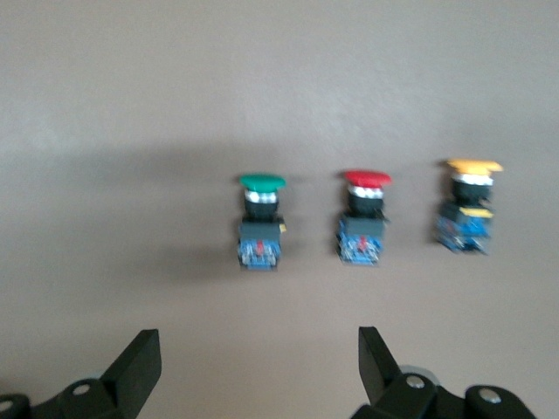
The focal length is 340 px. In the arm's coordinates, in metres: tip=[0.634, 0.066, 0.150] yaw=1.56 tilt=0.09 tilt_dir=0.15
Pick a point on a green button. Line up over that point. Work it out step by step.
Green button: pixel (260, 221)
Where the gripper would land: (265, 253)
Offset right in the picture ~ -0.003 m
Offset up in the picture ~ 0.026 m
Picture right, in the arm's axes = (cos(yaw), sin(yaw)) = (cos(1.56), sin(1.56)) = (0.011, 1.000)
Picture up, in the arm's axes = (-sin(yaw), cos(yaw)) = (-1.000, 0.011)
Move = offset right * picture right + offset up * picture up = -0.003 * (0.011, 1.000) + 0.026 * (-1.000, 0.011) = (-0.026, -0.003) m
Target = tip + move = (0.634, 0.066) + (-0.026, -0.003) = (0.608, 0.063) m
Distance to move = sqrt((-0.026)**2 + (-0.003)**2) = 0.026 m
Lined up before moving (within 0.02 m)? 0.026 >= 0.02, so no
